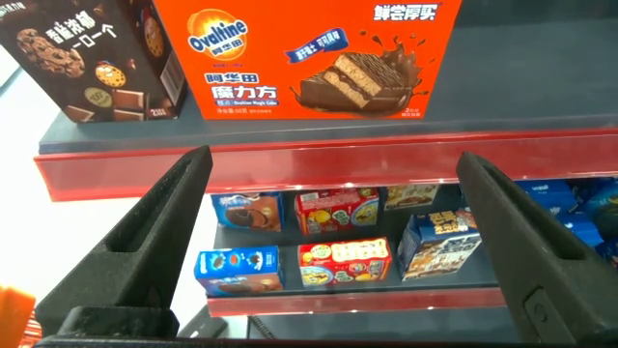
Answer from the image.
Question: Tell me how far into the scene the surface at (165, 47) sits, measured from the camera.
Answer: 22 cm

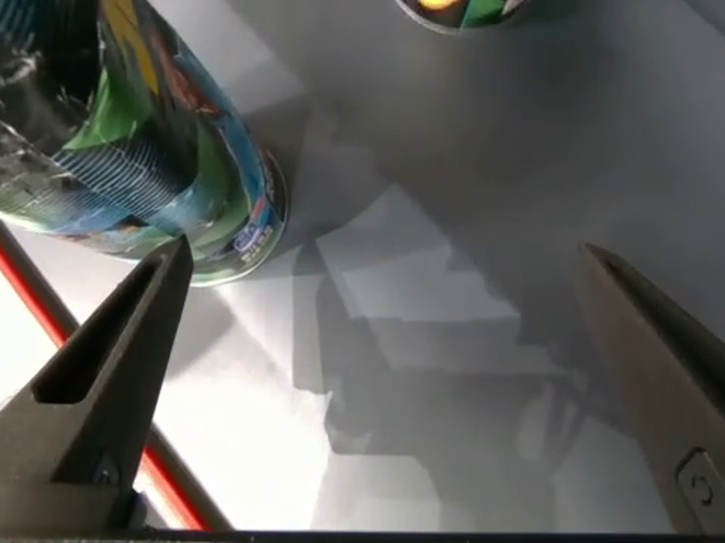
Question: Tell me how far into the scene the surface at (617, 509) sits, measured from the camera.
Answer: 20 cm

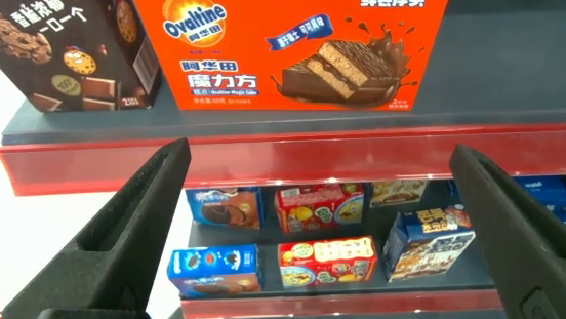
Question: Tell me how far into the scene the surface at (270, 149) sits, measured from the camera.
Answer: 23 cm

